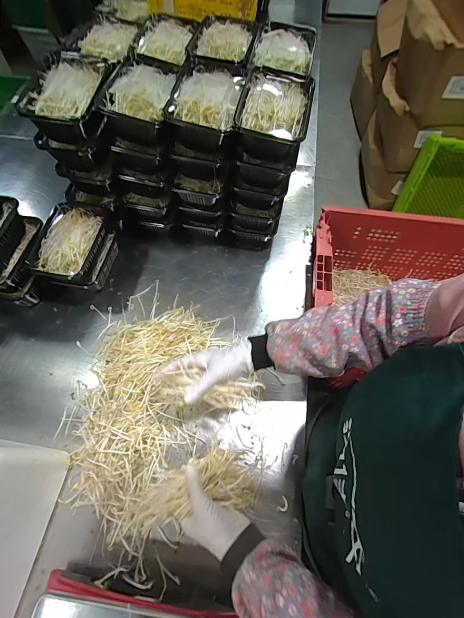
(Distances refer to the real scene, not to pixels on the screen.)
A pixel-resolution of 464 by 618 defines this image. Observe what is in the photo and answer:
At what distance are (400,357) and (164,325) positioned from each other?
1.476 feet

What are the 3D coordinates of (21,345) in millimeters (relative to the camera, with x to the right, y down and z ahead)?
(-464, 81, 647)

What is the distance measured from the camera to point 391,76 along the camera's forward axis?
58.12 inches

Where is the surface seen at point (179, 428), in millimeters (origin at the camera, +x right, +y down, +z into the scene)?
(-100, 226, 555)

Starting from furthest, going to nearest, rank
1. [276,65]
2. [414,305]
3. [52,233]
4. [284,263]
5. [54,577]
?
[284,263] → [52,233] → [276,65] → [54,577] → [414,305]

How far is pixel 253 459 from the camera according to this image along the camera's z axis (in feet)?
1.747

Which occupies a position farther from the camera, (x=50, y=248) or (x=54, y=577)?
(x=50, y=248)

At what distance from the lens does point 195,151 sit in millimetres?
540

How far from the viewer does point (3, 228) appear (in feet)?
1.832

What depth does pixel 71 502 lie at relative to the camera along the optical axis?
50.6 centimetres

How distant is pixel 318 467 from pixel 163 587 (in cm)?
31.5

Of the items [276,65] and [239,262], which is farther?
[239,262]

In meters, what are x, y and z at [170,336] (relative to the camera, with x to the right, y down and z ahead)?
(-0.127, 0.057, 0.604)

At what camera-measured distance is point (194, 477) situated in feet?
1.358

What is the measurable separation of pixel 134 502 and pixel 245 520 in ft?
0.728

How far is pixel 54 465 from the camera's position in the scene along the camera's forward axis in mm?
482

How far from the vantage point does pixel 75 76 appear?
51.7 cm

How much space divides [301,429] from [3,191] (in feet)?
3.473

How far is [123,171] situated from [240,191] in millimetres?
247

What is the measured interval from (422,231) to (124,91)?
711 millimetres

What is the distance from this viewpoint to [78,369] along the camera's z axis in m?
0.610

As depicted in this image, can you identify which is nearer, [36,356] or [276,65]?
[276,65]

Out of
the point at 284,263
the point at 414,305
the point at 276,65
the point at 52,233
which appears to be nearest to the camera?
the point at 414,305
